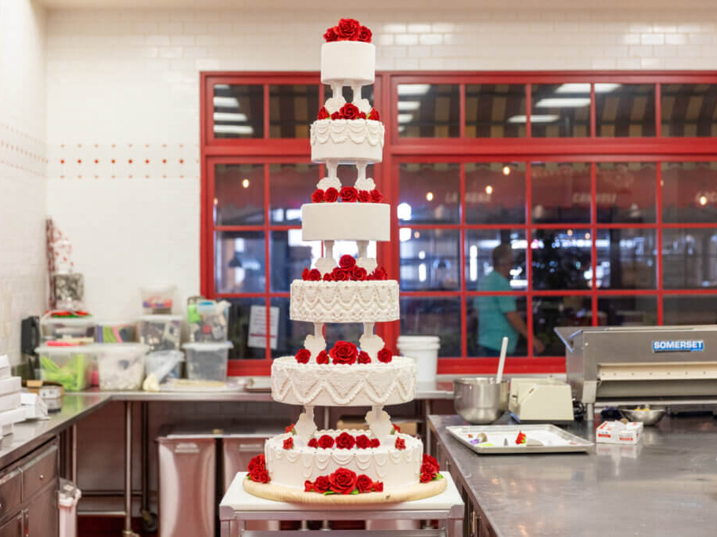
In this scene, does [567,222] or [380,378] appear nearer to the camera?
[380,378]

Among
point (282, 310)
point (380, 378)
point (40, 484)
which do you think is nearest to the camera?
point (380, 378)

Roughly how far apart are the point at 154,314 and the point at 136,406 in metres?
0.65

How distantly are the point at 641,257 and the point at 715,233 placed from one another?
507 mm

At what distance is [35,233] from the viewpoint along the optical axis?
17.9 ft

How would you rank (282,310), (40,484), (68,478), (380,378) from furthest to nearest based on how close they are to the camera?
(282,310) > (68,478) > (40,484) > (380,378)

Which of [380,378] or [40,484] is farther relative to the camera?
[40,484]

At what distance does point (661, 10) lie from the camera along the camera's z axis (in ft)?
19.0

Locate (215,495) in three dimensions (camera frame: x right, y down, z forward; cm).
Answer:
(-82, 131, 518)

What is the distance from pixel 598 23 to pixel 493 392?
2.99 m

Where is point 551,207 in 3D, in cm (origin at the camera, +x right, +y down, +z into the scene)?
(126, -40, 589)

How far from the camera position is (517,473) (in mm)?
3045

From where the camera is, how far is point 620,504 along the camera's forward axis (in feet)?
8.57

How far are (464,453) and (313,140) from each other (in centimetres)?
131

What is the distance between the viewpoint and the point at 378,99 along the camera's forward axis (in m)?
5.79

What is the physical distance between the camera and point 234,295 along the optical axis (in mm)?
5834

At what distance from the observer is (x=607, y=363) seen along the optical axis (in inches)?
156

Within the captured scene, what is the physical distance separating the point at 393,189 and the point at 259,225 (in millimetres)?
897

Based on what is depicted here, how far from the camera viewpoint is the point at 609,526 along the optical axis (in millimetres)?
2369

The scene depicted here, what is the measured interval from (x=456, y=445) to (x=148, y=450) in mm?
2791

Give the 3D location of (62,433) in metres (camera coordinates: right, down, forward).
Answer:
(-1.81, 1.01, 5.55)

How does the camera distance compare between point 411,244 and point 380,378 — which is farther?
point 411,244

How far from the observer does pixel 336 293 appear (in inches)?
124
